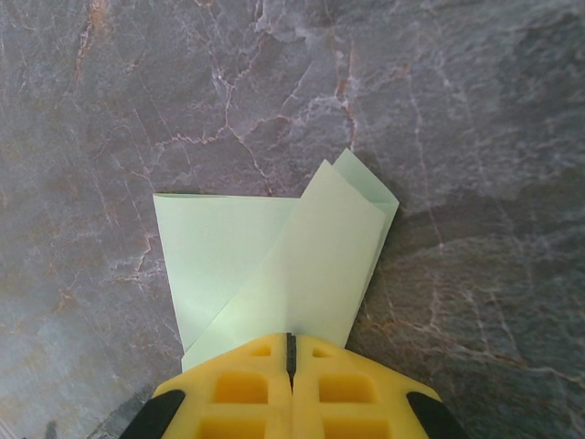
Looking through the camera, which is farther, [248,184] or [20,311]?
[20,311]

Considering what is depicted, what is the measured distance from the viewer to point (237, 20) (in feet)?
0.252

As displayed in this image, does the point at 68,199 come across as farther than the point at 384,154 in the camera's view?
Yes

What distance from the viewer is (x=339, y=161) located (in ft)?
0.235

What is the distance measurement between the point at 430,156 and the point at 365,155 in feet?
0.040

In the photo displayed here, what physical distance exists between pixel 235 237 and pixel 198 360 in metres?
0.054

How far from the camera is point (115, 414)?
0.633 feet

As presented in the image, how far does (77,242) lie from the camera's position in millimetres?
159

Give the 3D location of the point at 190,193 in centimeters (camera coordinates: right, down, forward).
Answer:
(-3.0, -0.7, 10.2)

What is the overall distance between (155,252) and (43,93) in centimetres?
8.1

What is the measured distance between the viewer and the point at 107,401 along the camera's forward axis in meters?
0.194

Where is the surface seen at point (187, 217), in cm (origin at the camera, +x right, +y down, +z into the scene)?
(-3.1, 0.0, 10.3)

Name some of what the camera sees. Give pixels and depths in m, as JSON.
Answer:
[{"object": "paper", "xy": [274, 265], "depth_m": 0.087}]

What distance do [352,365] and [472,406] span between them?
24 millimetres

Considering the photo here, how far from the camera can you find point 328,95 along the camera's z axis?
6.9cm

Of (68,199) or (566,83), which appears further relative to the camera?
(68,199)

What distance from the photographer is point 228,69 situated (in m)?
0.082

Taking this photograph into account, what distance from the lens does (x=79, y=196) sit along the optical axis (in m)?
0.145
